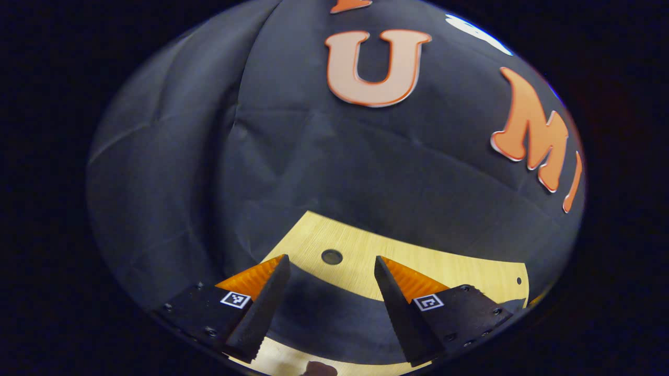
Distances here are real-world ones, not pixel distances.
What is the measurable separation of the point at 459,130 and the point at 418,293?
0.322m

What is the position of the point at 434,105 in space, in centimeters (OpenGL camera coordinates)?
(18.9, 18.2, -23.6)

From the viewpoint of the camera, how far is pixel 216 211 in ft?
1.828

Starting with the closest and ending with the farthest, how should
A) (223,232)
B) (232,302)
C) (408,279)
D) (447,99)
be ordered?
(232,302) → (408,279) → (447,99) → (223,232)

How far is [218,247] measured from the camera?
0.607 m

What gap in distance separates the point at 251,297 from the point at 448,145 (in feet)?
1.244

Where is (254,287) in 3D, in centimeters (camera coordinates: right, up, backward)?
(-5.3, -7.4, -8.5)

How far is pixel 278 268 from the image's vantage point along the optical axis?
11.6 centimetres

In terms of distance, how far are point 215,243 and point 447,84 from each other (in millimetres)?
980

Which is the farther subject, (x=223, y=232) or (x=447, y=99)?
(x=223, y=232)

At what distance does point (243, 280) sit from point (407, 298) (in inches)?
4.36

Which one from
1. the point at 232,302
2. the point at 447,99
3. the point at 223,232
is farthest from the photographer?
the point at 223,232

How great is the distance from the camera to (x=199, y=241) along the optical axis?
1.633 ft

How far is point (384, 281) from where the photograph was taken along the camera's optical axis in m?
0.110

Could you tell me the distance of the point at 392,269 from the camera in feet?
0.379

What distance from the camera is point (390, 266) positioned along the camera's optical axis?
0.396 ft

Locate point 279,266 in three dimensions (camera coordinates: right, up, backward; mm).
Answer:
(-45, -70, -120)

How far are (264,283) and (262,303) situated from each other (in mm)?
24

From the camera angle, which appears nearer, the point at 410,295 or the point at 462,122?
the point at 410,295

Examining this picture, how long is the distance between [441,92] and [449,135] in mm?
98

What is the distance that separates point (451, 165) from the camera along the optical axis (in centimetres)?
28.3

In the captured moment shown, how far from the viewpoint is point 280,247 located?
0.332m

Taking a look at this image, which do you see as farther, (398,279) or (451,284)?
(451,284)
